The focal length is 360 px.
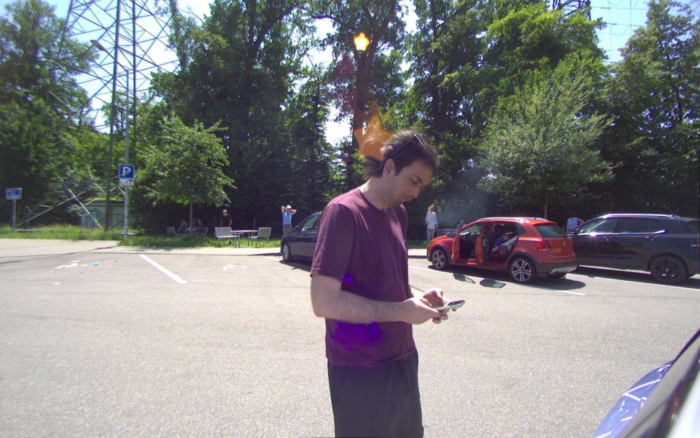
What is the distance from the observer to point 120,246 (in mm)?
16354

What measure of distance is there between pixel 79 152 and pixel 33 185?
29405 millimetres

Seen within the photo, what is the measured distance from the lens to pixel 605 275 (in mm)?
9356

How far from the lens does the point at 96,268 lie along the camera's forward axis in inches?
389

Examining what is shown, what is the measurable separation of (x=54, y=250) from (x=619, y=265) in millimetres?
18953

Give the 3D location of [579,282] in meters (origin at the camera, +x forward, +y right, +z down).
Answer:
(8.24, 5.33, 1.48)

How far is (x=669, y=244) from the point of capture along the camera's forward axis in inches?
330

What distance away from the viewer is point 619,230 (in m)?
9.27

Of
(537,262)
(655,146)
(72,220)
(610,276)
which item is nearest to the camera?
(537,262)

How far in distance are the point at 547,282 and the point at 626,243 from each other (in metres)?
2.65

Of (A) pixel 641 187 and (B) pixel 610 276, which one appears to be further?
(A) pixel 641 187

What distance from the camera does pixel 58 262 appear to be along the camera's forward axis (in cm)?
1109

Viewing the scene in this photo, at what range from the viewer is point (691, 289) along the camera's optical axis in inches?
295

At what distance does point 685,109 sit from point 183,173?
97.6 ft

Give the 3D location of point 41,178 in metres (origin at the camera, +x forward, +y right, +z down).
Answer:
(27.17, -22.79, -2.64)

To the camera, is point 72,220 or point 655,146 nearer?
point 655,146

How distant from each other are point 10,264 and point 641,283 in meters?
16.7

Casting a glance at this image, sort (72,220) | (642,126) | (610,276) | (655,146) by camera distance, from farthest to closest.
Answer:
(72,220) > (642,126) > (655,146) > (610,276)

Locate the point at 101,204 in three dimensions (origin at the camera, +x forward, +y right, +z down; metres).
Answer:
(37.30, -25.11, -1.02)

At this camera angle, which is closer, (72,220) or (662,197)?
(662,197)

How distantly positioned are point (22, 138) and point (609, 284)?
35214mm

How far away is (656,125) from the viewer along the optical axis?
21.3 metres

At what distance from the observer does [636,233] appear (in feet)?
29.2
